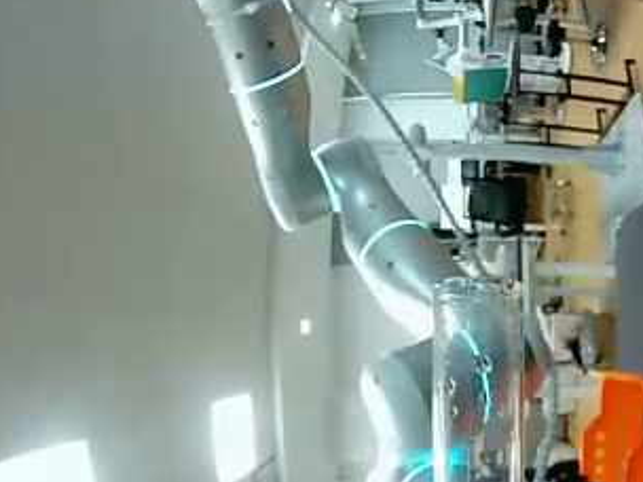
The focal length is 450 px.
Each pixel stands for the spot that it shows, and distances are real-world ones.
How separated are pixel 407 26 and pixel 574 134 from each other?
338.1 cm

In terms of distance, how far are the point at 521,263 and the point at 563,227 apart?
8.106ft

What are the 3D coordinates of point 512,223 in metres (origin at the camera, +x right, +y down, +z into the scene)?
(1.645, -0.201, 3.706)

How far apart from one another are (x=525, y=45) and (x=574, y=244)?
1.938 meters

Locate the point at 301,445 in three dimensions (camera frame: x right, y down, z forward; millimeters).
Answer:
(-276, 1970, 4158)

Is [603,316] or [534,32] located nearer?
[603,316]

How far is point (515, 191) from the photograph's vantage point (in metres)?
3.691

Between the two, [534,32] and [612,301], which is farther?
[534,32]

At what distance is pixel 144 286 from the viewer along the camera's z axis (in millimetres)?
2417

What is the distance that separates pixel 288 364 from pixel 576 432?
266.3cm

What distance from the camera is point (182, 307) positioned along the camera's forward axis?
277.2 cm

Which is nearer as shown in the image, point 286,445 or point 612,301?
point 612,301

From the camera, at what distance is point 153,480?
2.143 meters

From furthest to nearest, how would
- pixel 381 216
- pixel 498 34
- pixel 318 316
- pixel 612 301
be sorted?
pixel 318 316 → pixel 498 34 → pixel 612 301 → pixel 381 216

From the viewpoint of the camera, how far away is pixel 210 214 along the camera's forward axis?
3181 millimetres

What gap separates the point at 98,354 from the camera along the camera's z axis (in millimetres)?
1979

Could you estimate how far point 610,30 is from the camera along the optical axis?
2418mm

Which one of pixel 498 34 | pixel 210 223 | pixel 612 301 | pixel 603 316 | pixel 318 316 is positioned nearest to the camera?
pixel 603 316

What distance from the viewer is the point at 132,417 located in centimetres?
211.8

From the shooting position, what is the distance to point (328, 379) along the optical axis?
527.0cm

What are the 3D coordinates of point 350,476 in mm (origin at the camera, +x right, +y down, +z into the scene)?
(233, 2808, 4915)

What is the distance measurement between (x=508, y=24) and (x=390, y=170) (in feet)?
8.668

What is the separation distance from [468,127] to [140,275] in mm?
4408
